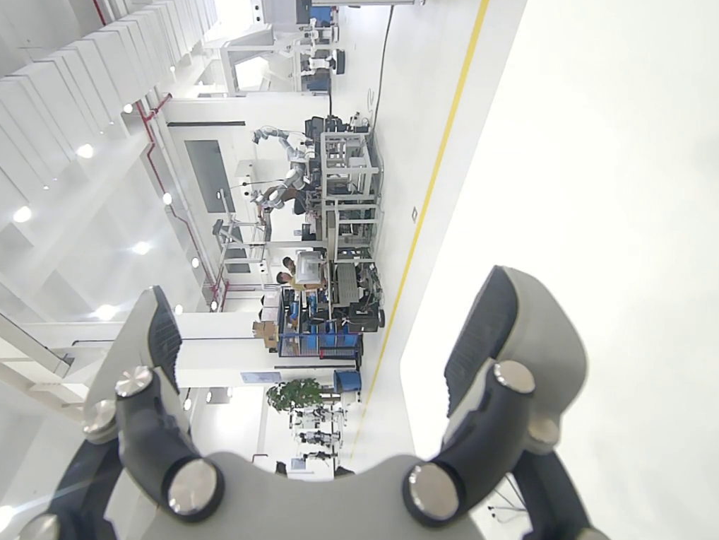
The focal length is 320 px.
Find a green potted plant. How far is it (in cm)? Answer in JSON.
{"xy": [290, 394], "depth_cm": 613.7}
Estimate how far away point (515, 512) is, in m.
0.412
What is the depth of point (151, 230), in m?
6.054
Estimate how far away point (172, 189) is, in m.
6.499
